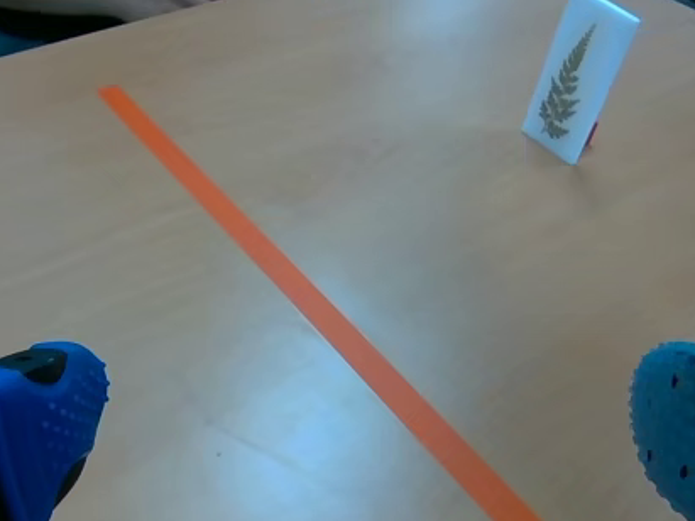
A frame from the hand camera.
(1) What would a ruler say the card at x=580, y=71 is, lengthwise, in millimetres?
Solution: Approximately 111 mm.
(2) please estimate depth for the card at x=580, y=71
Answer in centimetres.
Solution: Approximately 48 cm.
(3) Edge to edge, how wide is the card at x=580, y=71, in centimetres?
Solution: Approximately 5 cm.
